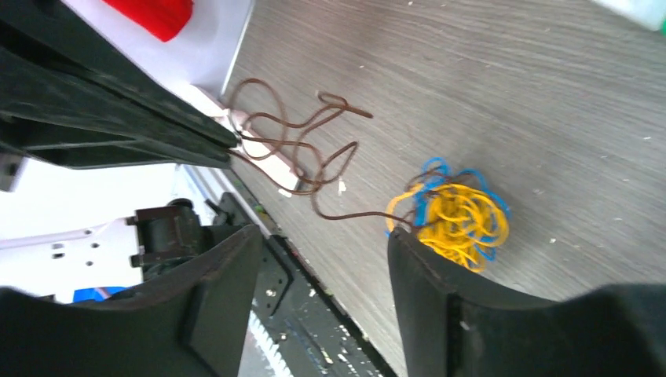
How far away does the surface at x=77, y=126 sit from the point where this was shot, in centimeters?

About 11.6 cm.

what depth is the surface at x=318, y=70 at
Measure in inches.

About 15.9 in.

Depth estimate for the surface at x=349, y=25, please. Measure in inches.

About 14.6 in.

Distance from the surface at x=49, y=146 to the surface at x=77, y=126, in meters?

About 0.033 m.

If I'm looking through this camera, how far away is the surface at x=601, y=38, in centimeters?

About 21.3 cm.

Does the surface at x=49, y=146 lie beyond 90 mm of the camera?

Yes.

